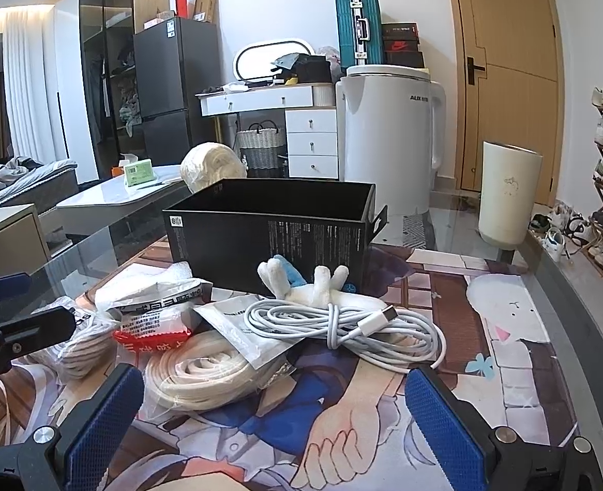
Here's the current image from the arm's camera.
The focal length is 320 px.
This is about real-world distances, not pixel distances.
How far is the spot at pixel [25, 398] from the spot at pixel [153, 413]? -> 0.120 meters
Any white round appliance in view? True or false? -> true
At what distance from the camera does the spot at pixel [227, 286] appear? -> 0.281 meters
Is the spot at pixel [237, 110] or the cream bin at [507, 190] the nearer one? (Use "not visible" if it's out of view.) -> the cream bin at [507, 190]
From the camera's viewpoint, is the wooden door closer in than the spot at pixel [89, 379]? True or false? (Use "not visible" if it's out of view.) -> false
